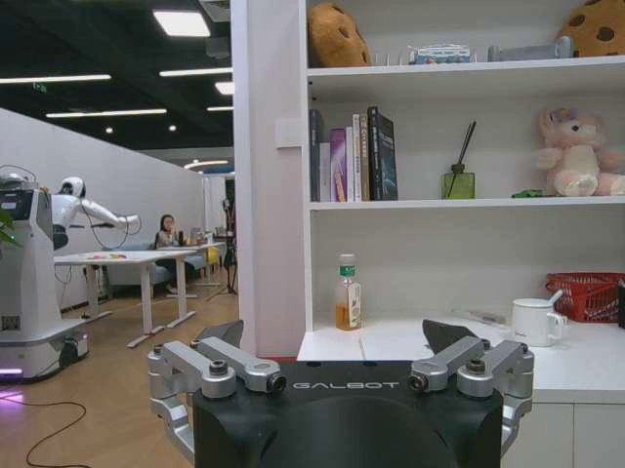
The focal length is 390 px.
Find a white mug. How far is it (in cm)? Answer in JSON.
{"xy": [539, 326], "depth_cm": 85.7}
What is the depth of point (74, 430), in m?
1.960
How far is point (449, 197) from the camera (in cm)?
117.2
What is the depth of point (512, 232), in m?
1.195
